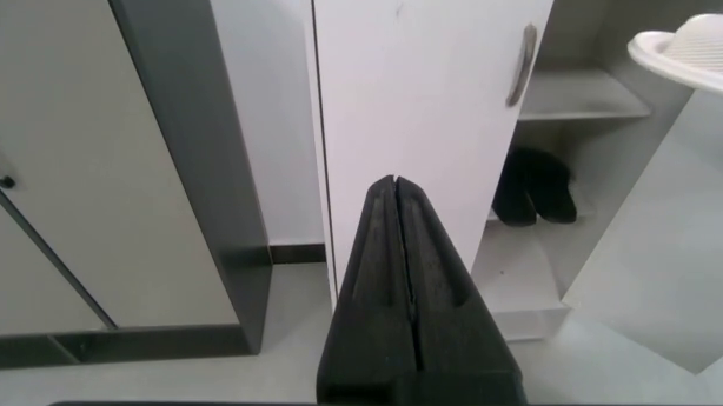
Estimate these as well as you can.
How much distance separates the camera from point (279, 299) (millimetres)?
999 mm

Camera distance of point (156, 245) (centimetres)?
61.6 cm

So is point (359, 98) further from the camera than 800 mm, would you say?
no

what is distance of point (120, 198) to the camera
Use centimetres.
54.5 cm

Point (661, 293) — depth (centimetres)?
66.8 cm

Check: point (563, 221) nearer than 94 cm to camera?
yes

